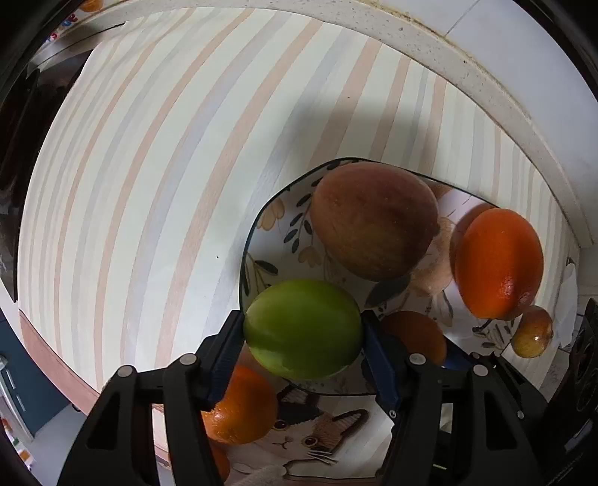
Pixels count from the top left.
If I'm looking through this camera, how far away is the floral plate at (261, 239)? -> 12.8 cm
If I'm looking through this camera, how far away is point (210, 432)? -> 10.7 cm
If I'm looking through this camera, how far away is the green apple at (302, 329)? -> 9.6 cm
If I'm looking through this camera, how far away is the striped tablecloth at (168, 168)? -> 14.4 cm
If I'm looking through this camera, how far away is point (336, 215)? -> 9.7 cm
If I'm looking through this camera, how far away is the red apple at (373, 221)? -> 8.8 cm
